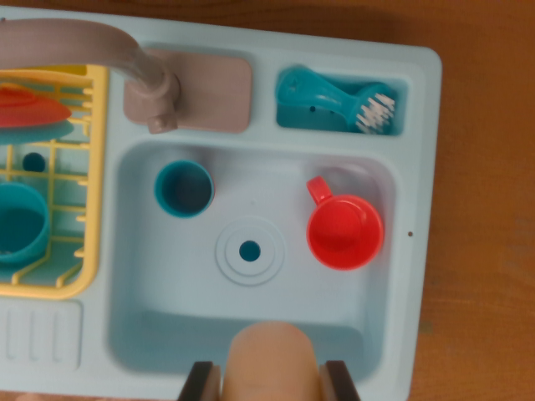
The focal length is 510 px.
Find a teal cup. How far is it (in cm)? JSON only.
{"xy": [25, 221], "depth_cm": 41.3}
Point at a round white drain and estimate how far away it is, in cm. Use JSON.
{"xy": [249, 248], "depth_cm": 43.3}
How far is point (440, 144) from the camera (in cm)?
47.0
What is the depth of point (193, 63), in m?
0.337
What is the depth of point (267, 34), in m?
0.354
